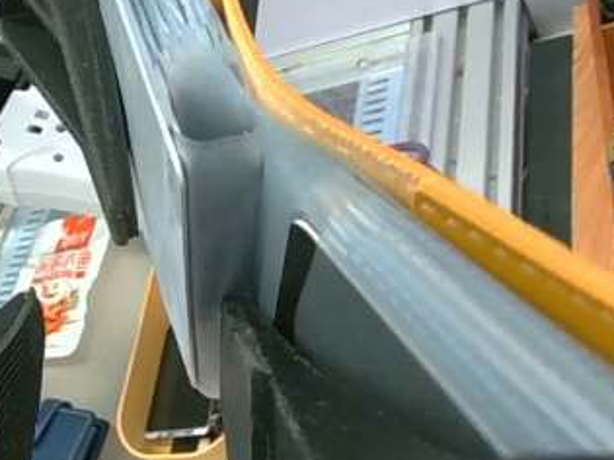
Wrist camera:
the spot at pixel column 75, row 76 vs the spot at pixel column 145, row 433 closest - the spot at pixel column 75, row 76
the spot at pixel column 47, row 264 distance from viewpoint - 77 cm
the spot at pixel column 523, row 312 depth from viewpoint - 10 cm
depth at the spot at pixel column 271, row 371 - 10 cm
the spot at pixel column 90, row 379 range from camera - 67 cm
the spot at pixel column 47, row 264–the spot at pixel column 523, row 312 distance - 73 cm
the spot at pixel column 227, row 191 depth from viewpoint - 11 cm
